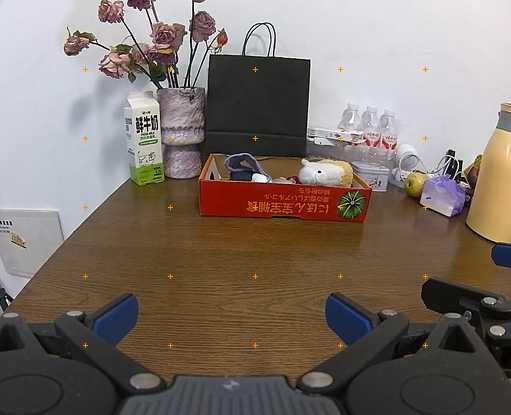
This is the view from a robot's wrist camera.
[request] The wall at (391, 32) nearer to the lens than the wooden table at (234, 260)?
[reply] no
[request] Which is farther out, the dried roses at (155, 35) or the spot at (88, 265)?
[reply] the dried roses at (155, 35)
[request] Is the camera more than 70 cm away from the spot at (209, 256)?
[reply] no
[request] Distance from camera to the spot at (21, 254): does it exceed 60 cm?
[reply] yes
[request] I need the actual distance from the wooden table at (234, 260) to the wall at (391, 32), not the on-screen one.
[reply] 82.9 cm
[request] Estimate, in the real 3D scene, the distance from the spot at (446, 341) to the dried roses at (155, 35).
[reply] 67.2 cm
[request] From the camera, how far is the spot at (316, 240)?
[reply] 48.5 cm
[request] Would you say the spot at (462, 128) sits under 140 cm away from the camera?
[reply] yes
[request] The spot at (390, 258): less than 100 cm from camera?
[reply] yes
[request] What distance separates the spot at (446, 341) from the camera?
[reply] 7.5 cm
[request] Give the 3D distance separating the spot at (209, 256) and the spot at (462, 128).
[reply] 98.1 cm
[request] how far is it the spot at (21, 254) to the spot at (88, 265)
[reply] 94.1 cm
